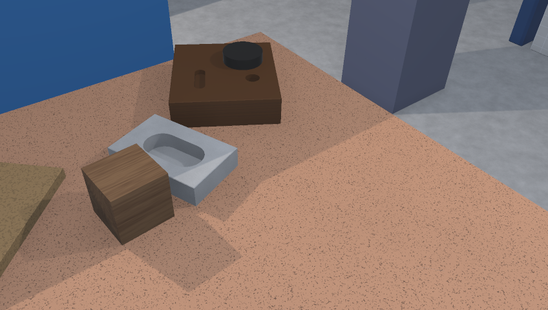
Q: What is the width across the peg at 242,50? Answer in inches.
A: 1.7
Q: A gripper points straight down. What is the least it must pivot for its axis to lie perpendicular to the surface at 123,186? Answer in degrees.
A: 0
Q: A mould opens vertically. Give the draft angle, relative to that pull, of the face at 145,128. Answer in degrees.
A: 90
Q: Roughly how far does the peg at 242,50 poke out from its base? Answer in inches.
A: 0.5
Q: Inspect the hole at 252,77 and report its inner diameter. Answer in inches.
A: 0.6
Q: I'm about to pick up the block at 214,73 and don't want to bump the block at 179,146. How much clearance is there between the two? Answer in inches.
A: 0.4
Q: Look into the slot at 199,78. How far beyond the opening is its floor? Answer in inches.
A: 0.2
